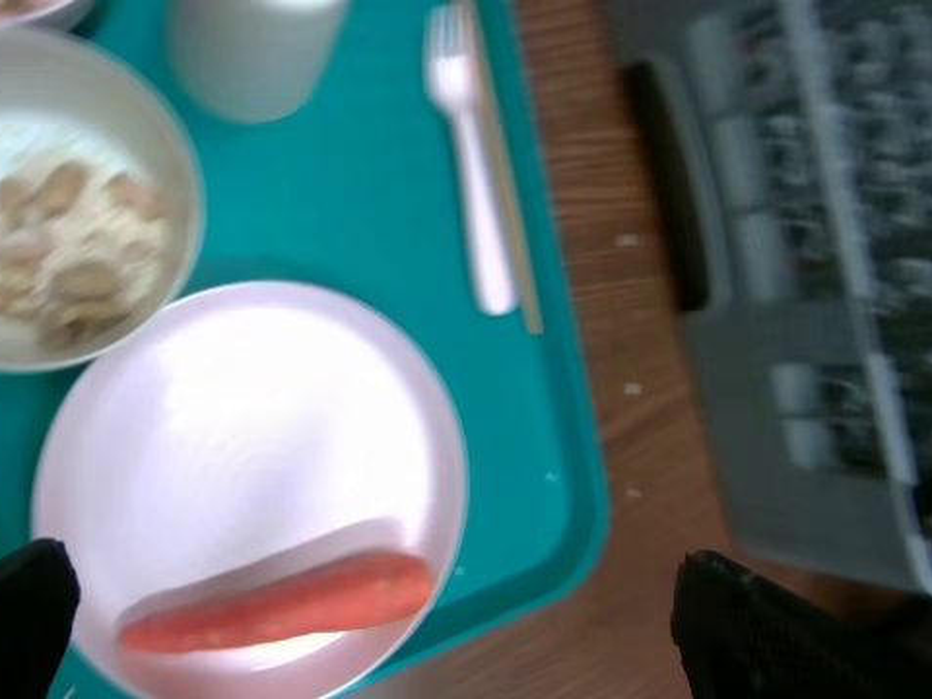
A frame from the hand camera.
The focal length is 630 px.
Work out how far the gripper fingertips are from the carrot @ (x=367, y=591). 19.7 centimeters
